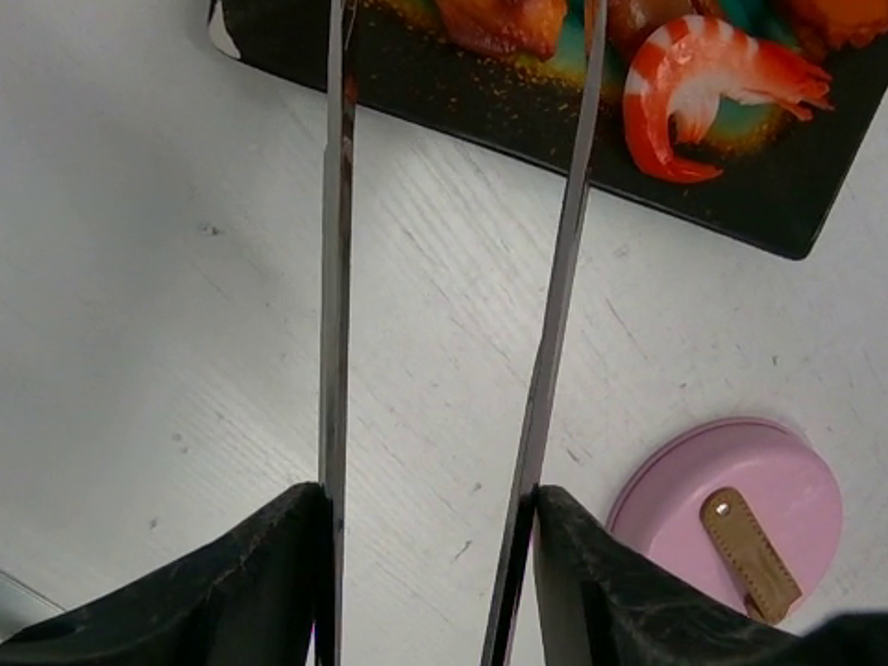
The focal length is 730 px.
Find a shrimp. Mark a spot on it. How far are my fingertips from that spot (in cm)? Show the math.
Where the fingertips would meet: at (426, 499), depth ≈ 14.9 cm
Shrimp: at (694, 60), depth ≈ 20.8 cm
Forward = object depth - fingertip depth = 20.8 - 14.9 = 5.9 cm
Right of the fingertips ≈ 7.5 cm
Down from the fingertips ≈ -12.0 cm
Total distance = √(forward² + right² + down²) = √(5.9² + 7.5² + (-12.0)²) = 15.3 cm
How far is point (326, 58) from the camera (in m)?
0.194
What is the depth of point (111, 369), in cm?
23.3
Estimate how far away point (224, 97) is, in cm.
21.2
